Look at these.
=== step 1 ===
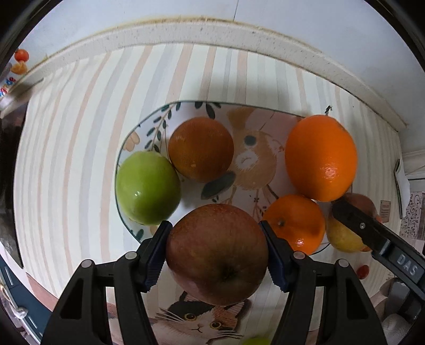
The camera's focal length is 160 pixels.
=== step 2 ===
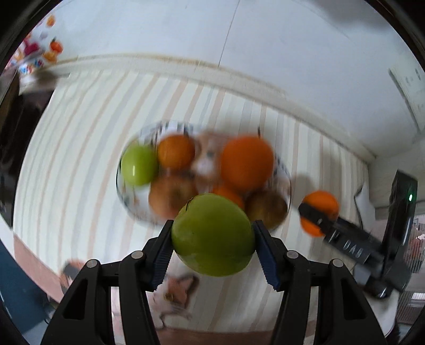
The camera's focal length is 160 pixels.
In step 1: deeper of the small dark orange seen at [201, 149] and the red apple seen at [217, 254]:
The small dark orange.
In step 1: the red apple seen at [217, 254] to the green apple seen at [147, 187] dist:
6.6 cm.
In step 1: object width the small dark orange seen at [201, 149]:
4.9 cm.
